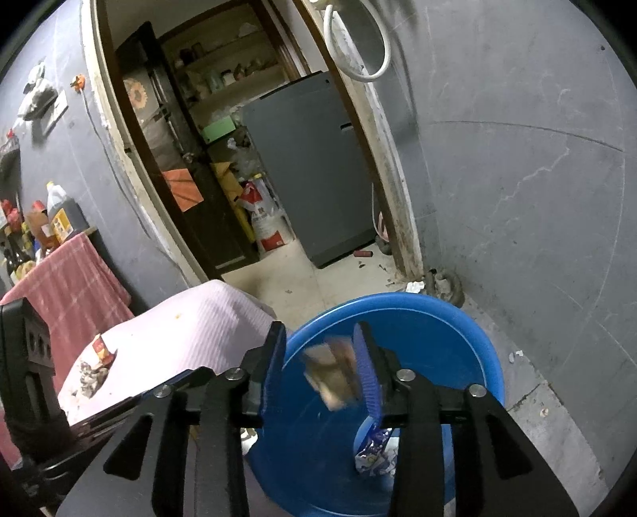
**Question:** What's the straight distance from point x=315, y=149 over to point x=261, y=404? Measure in mm.
**Answer:** I'd say 1032 mm.

**Question:** What's the camera depth reading for point x=261, y=404? Measure in mm.
**Answer:** 67 mm, roughly.

**Question:** Find the depth of point x=245, y=114. Measure in mm.
**Answer:** Roughly 821 mm.

**Question:** Estimate the camera's range to point x=233, y=254. Measure in mm.
**Answer:** 1588 mm or so.

**Question:** How far does point x=233, y=254 sit from point x=308, y=175? Measure in mm.
**Answer:** Close to 854 mm.

**Question:** I'm trying to tell which is farther from the camera, point x=185, y=237 or point x=315, y=149.
**Answer:** The more distant is point x=315, y=149.

